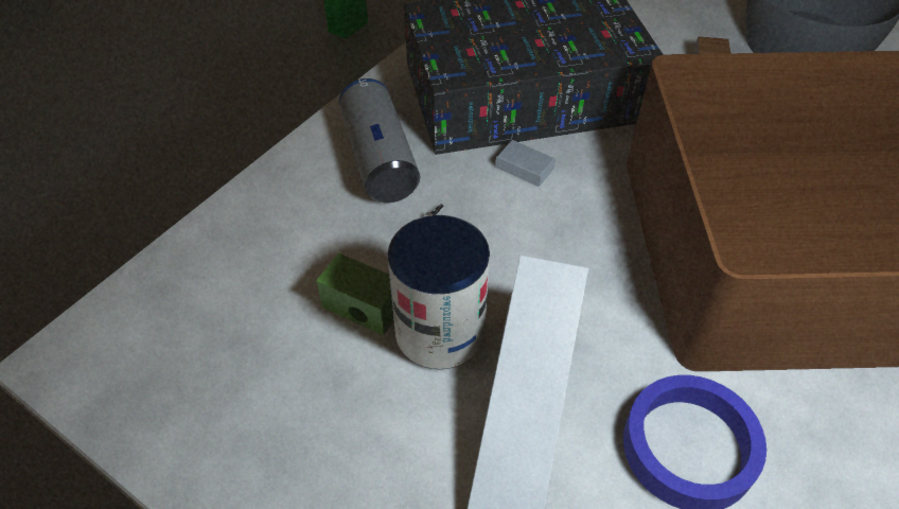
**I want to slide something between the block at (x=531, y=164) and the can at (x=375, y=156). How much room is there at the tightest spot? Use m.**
about 0.08 m

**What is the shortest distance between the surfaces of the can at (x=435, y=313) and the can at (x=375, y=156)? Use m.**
about 0.12 m

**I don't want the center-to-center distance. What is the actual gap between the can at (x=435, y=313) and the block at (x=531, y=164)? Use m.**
about 0.16 m

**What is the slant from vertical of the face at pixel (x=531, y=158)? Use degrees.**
about 90°

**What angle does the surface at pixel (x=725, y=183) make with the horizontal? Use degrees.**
about 0°

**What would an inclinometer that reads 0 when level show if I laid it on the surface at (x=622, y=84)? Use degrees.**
about 90°

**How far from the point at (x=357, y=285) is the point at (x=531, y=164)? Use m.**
about 0.23 m

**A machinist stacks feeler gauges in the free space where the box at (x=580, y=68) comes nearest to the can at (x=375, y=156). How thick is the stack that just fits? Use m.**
about 0.03 m

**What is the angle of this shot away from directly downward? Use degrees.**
about 39°

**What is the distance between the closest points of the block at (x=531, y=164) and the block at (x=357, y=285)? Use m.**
about 0.19 m

